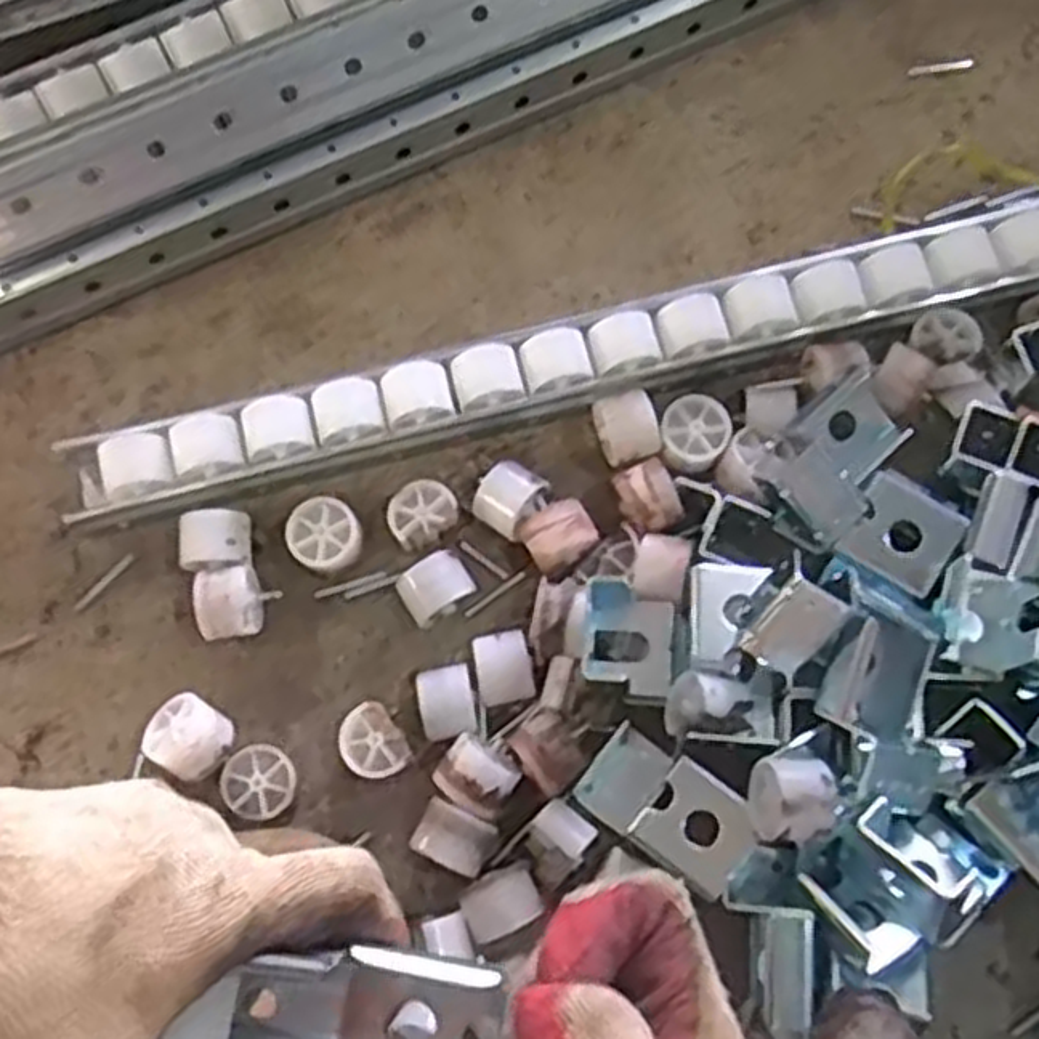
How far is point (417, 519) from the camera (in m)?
0.546
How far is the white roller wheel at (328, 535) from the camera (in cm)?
55.4
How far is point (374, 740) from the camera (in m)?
0.520
